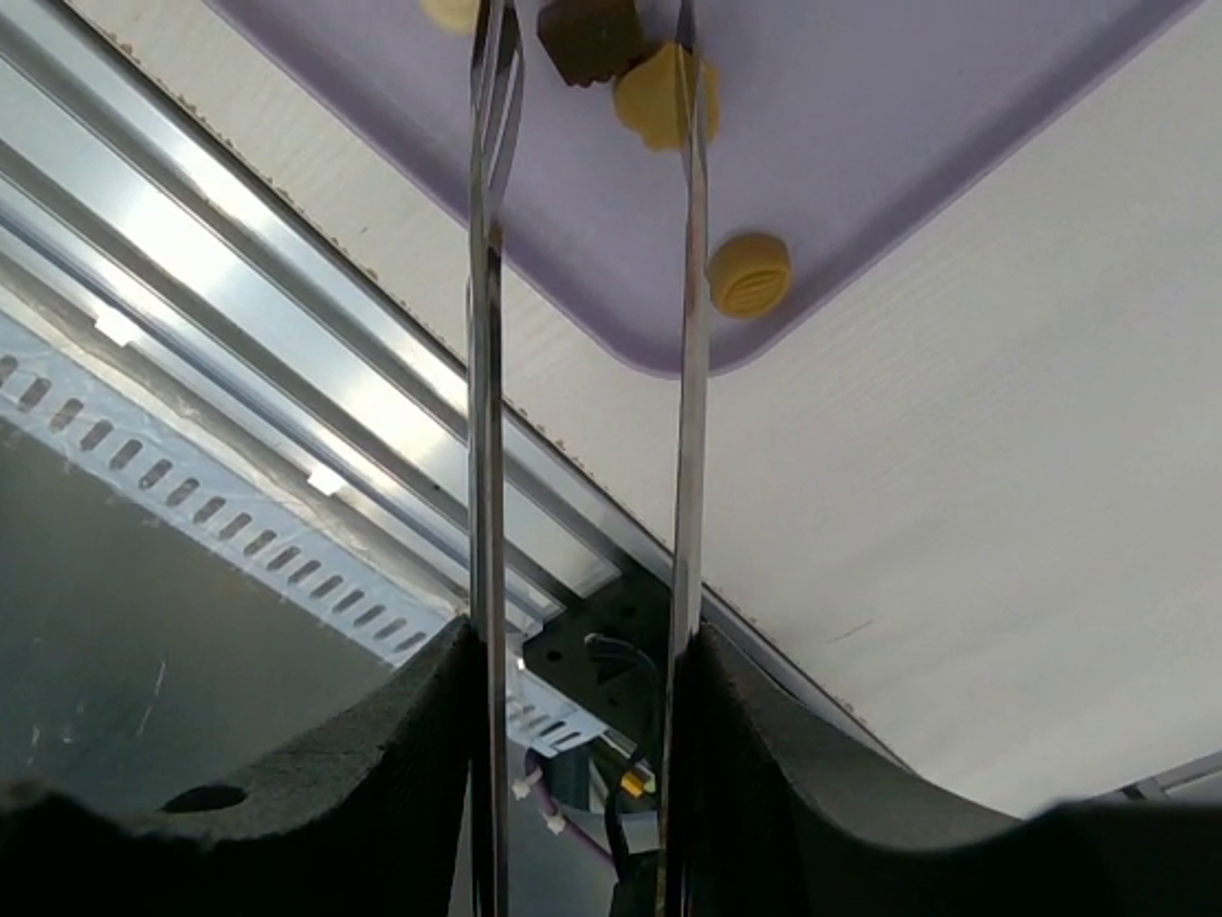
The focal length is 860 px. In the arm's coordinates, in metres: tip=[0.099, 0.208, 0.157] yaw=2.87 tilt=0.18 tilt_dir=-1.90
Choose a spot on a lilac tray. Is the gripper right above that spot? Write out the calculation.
Lilac tray: pixel (867, 108)
Where the gripper would land: (585, 283)
Gap right in the image ≈ 0.075 m
Gap up in the image ≈ 0.050 m
Image right, in the arm's axes = (cos(yaw), sin(yaw)) = (cos(2.87), sin(2.87)) = (-0.963, 0.268)
Image up, in the arm's axes = (-sin(yaw), cos(yaw)) = (-0.268, -0.963)
Move = gap right × image right + gap up × image up = 0.075 × (-0.963, 0.268) + 0.050 × (-0.268, -0.963) = (-0.086, -0.028) m
Target = tip + move = (0.099, 0.208) + (-0.086, -0.028) = (0.013, 0.180) m
Length of the move = √((-0.086)² + (-0.028)²) = 0.090 m
Lined up (within 0.02 m)? 0.090 ≥ 0.02, so no
